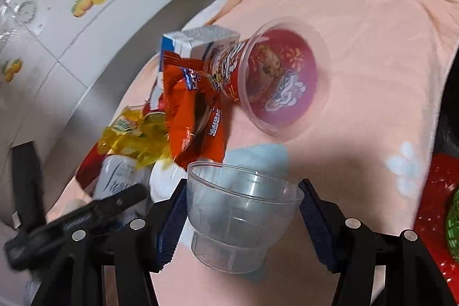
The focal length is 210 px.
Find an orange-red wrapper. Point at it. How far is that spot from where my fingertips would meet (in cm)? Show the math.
Where the fingertips would meet: at (245, 188), depth ≈ 12.9 cm
Orange-red wrapper: at (192, 102), depth ≈ 15.9 cm
Forward = object depth − fingertip depth = 15.9 − 12.9 = 3.0 cm
Right of the fingertips ≈ -4.0 cm
Down from the fingertips ≈ -5.7 cm
Total distance = √(forward² + right² + down²) = √(3.0² + (-4.0)² + (-5.7)²) = 7.6 cm
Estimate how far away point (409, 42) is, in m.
0.158
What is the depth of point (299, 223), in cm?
13.5
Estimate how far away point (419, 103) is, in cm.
13.0
